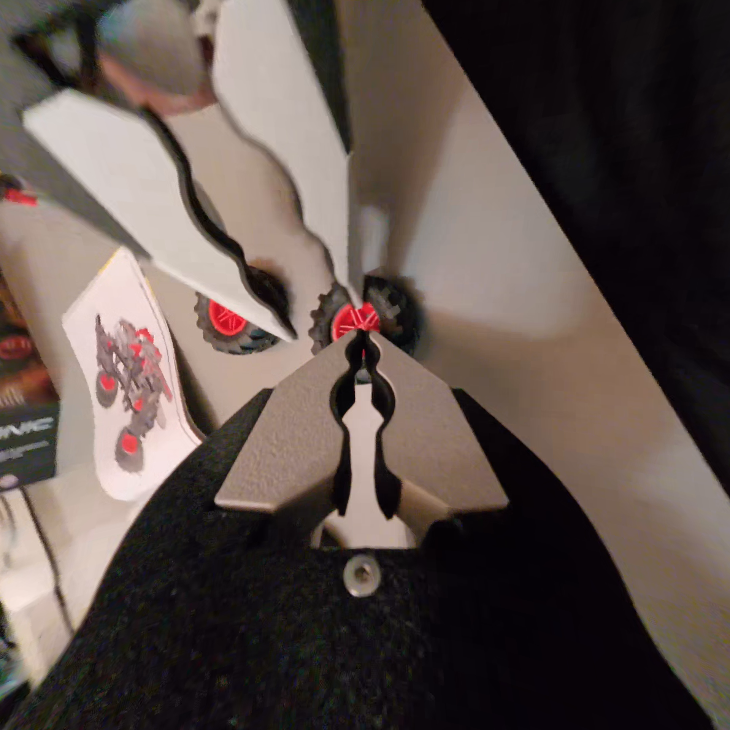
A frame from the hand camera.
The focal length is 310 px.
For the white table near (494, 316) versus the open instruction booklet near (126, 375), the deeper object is the open instruction booklet.
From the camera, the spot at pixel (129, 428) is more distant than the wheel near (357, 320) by 9.6 centimetres.
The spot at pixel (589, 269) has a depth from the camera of 13.5 centimetres.
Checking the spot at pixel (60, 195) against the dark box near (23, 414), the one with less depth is the spot at pixel (60, 195).
